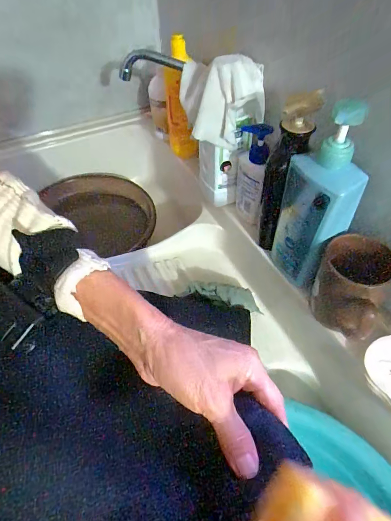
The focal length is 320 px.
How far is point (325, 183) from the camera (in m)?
0.388
